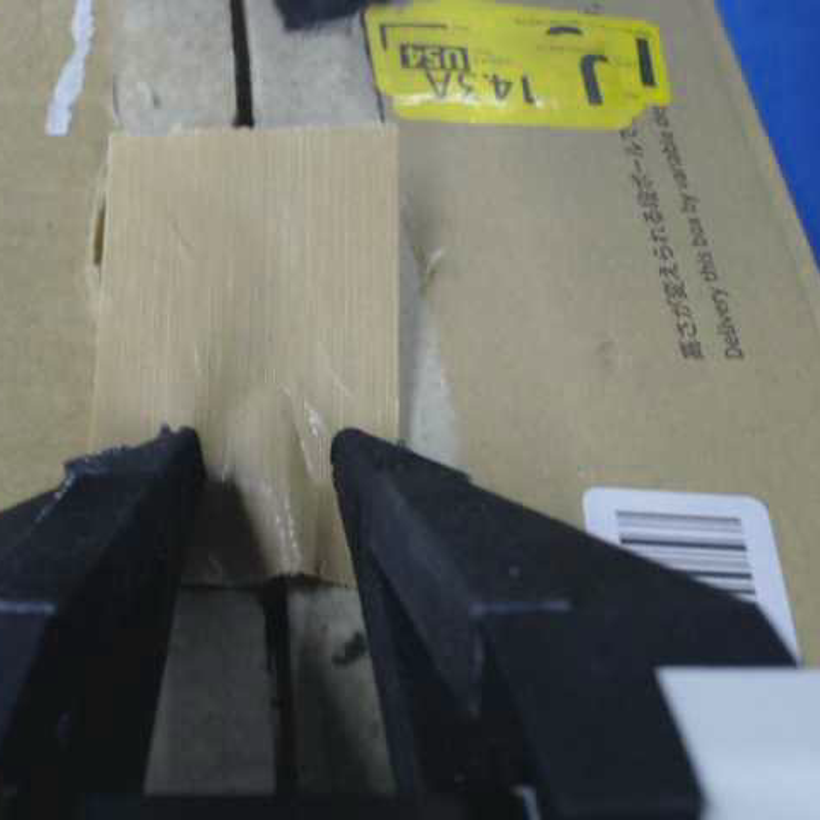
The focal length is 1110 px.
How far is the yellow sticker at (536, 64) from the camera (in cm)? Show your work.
True size ≈ 6.2 cm
Edges: (371, 56), (666, 72)
Apparent size = sqrt((666 - 371)^2 + (72 - 56)^2) = 295 px
Distance = focal length * true size / apparent size = 1110 * 6.2 / 295 = 23.3 cm
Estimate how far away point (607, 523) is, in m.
0.177
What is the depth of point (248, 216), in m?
0.179
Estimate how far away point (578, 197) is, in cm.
20.8
